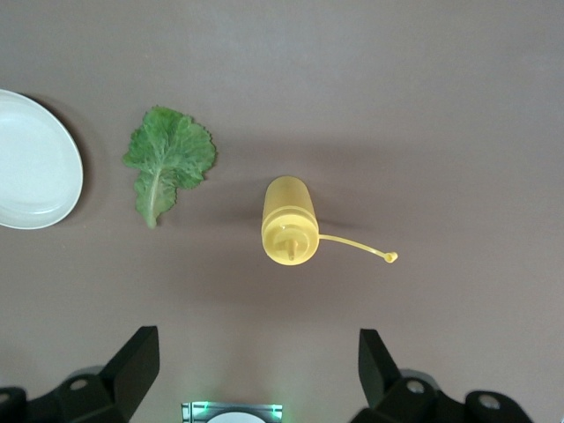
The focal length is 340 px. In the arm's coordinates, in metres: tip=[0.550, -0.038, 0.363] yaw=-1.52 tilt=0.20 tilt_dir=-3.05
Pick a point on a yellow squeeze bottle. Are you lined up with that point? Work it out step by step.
Yellow squeeze bottle: at (291, 228)
Going straight down, the gripper lands at: (272, 176)
Offset right in the picture ~ 0.022 m
Offset up in the picture ~ -0.019 m
Picture right, in the arm's axes = (cos(yaw), sin(yaw)) = (cos(-1.52), sin(-1.52)) = (0.051, -0.999)
Picture up, in the arm's axes = (-sin(yaw), cos(yaw)) = (0.999, 0.051)
Move = offset right * picture right + offset up * picture up = 0.022 * (0.051, -0.999) + (-0.019) * (0.999, 0.051) = (-0.018, -0.023) m
New position = tip + move = (0.550, -0.038) + (-0.018, -0.023) = (0.532, -0.061) m
Distance to move = sqrt((-0.018)**2 + (-0.023)**2) = 0.029 m
Lined up (within 0.02 m)? 0.029 >= 0.02, so no
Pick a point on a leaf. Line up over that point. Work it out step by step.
Leaf: at (171, 149)
Going straight down, the gripper lands at: (272, 176)
Offset right in the picture ~ -0.142 m
Offset up in the picture ~ 0.045 m
Picture right, in the arm's axes = (cos(yaw), sin(yaw)) = (cos(-1.52), sin(-1.52)) = (0.051, -0.999)
Picture up, in the arm's axes = (-sin(yaw), cos(yaw)) = (0.999, 0.051)
Move = offset right * picture right + offset up * picture up = -0.142 * (0.051, -0.999) + 0.045 * (0.999, 0.051) = (0.038, 0.144) m
New position = tip + move = (0.550, -0.038) + (0.038, 0.144) = (0.588, 0.106) m
Distance to move = sqrt(0.038**2 + 0.144**2) = 0.149 m
Lined up to begin with (within 0.02 m)? 0.149 >= 0.02, so no
